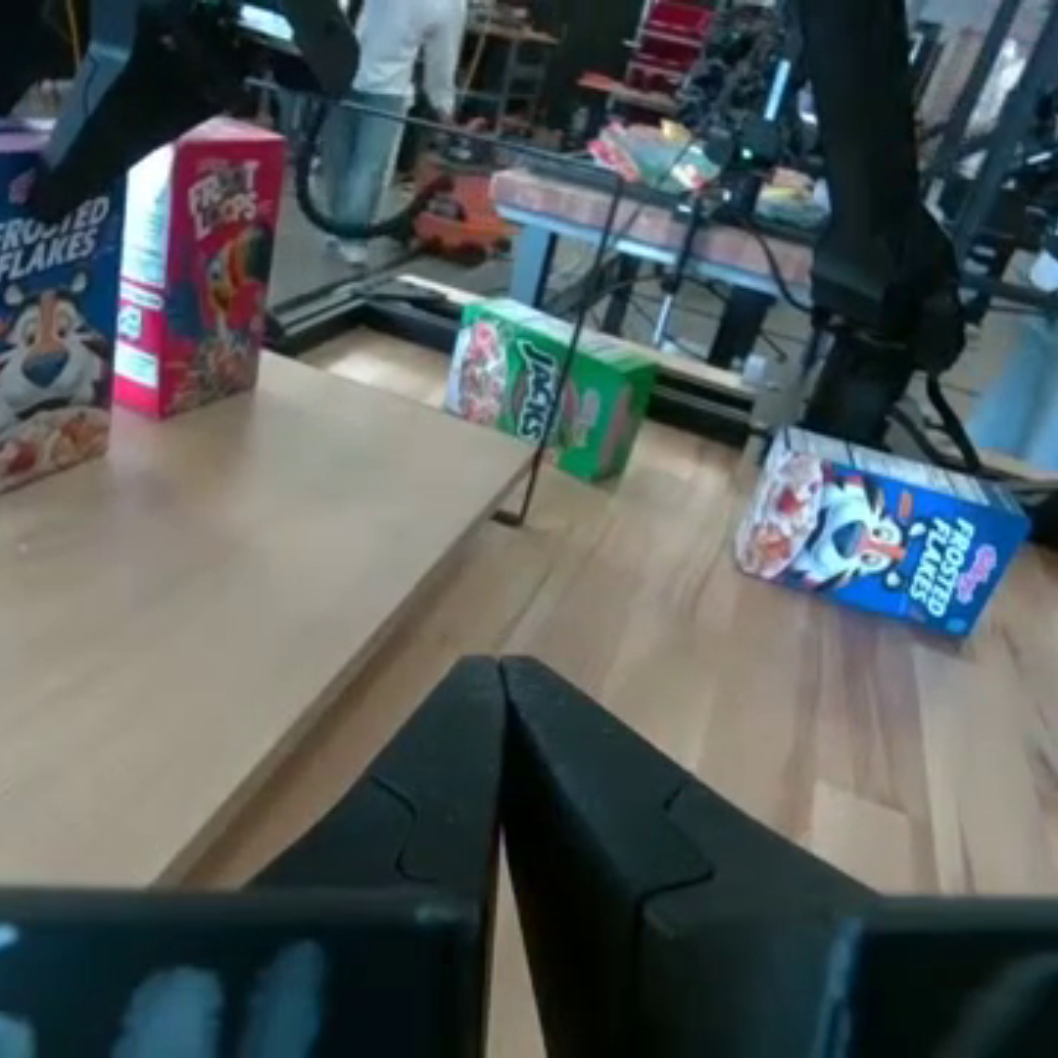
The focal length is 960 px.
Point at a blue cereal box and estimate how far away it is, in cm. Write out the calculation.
Position in the image: (889, 533)
Opposite edges: (754, 496), (1003, 568)
Size in the image = sqrt((1003 - 754)^2 + (568 - 496)^2) = 259 px
Physical size ≈ 12.3 cm
Depth = focal length * physical size / size in the image = 960 * 12.3 / 259 = 45.6 cm
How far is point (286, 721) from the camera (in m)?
0.273
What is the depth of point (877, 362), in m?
0.615
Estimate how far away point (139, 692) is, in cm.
27.0
